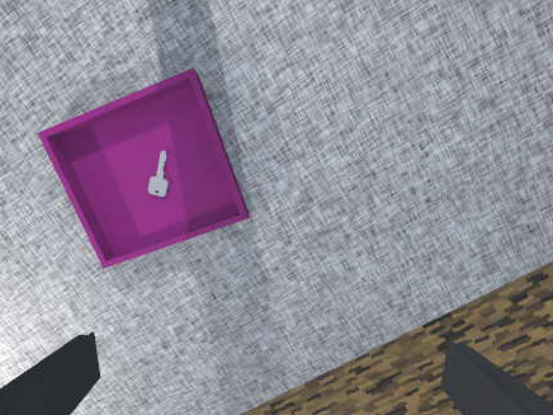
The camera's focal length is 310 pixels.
* **point-to-point distance the surface at (511, 315)–the key at pixel (159, 178):** 1.205m
* **Distance (the tray at pixel (124, 164), the surface at (549, 388)):** 1.506m
* **the tray at pixel (124, 164) range from camera:** 0.352m
* **3D distance between the surface at (207, 92) and the surface at (61, 18):** 0.170m
* **distance from camera to the surface at (511, 315):** 1.033m
* **dist the surface at (313, 55) to the surface at (324, 85):** 0.032m
* **the key at pixel (159, 178) range from camera:** 0.351m
